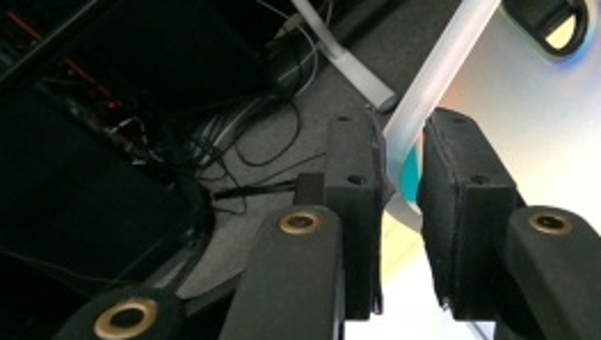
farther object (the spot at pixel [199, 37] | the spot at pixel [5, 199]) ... the spot at pixel [199, 37]
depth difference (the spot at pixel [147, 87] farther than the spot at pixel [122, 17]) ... 0.23 m
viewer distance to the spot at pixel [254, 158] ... 1.63 m
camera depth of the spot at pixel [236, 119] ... 1.80 m
